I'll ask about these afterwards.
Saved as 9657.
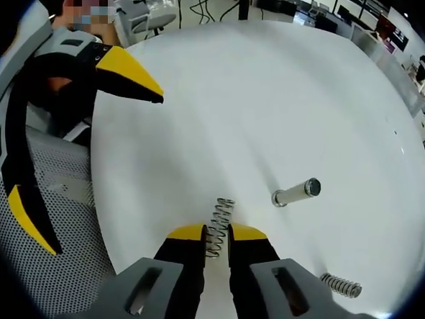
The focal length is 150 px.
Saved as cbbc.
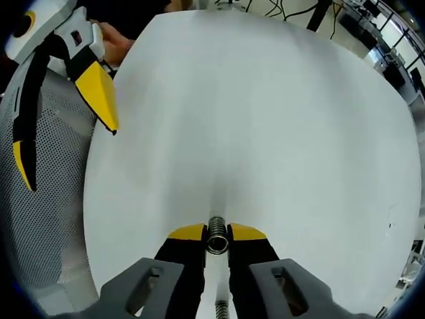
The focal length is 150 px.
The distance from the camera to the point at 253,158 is 0.160m.
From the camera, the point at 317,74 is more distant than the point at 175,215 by 0.042m.
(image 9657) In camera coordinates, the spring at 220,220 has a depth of 0.122m.
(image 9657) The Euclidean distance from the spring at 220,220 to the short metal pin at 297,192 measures 0.066m.
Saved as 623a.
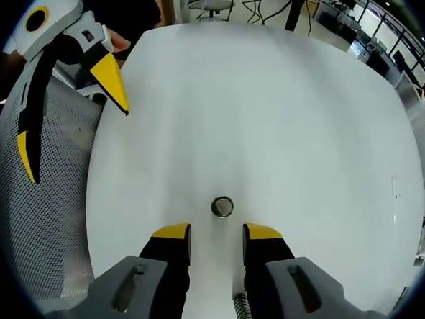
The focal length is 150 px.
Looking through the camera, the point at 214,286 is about 0.121m away.
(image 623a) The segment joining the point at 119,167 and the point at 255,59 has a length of 0.270m.
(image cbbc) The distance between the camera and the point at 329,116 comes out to 0.172m.
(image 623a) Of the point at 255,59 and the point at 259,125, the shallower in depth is the point at 259,125.
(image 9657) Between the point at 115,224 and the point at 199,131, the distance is 0.132m.
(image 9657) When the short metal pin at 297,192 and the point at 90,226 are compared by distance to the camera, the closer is the short metal pin at 297,192.
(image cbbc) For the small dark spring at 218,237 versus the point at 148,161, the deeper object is the point at 148,161.
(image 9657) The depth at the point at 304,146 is 0.148m.
